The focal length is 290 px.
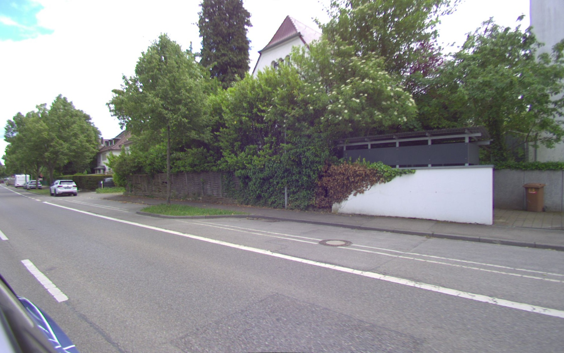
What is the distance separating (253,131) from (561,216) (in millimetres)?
12416

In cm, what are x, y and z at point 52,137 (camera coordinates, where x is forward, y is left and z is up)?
(3257, 2506, 406)

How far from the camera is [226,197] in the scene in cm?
1593

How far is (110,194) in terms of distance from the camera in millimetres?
29449

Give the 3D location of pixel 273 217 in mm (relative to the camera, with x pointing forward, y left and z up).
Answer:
(11167, 162, -1562)

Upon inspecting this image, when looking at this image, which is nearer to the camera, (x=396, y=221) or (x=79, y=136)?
(x=396, y=221)

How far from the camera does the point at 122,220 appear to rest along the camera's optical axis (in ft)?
36.9

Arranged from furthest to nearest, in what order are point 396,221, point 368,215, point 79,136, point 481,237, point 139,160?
point 79,136 > point 139,160 > point 368,215 > point 396,221 > point 481,237

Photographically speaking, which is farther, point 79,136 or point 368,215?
point 79,136

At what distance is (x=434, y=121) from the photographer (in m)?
13.9

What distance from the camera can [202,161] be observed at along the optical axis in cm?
1702

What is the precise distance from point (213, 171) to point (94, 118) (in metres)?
55.2

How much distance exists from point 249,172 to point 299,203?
308 centimetres

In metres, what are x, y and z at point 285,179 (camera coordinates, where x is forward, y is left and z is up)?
(12.59, -0.32, -0.16)

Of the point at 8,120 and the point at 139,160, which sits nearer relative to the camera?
the point at 139,160

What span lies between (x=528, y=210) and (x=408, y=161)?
433cm

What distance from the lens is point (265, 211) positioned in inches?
492

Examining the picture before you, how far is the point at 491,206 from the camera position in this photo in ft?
26.3

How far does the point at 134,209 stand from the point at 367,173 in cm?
1244

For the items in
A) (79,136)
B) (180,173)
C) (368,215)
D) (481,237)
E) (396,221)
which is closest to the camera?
(481,237)

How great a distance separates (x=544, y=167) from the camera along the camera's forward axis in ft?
32.3

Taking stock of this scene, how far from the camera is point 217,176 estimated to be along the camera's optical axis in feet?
53.9

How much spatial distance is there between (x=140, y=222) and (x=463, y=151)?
36.2 feet
